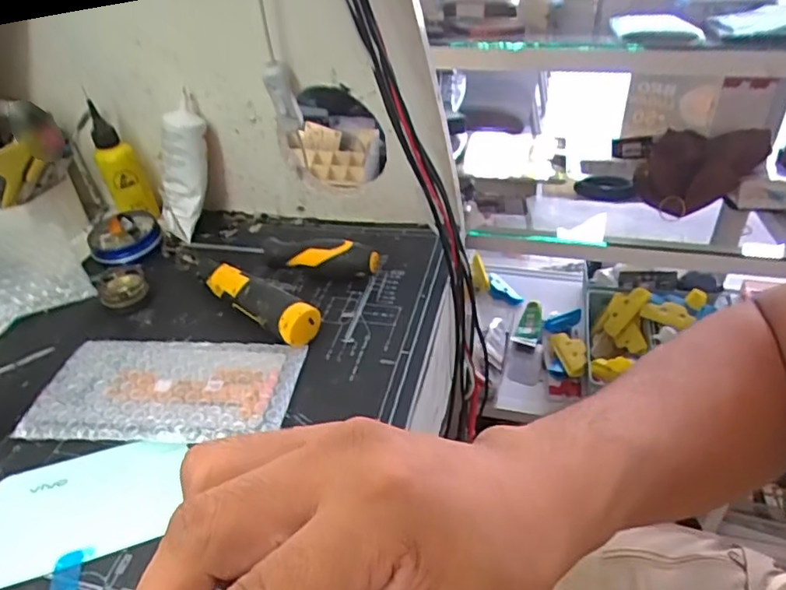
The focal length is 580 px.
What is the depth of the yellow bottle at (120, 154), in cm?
52.8
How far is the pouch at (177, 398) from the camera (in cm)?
39.6
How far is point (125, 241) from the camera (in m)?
0.52
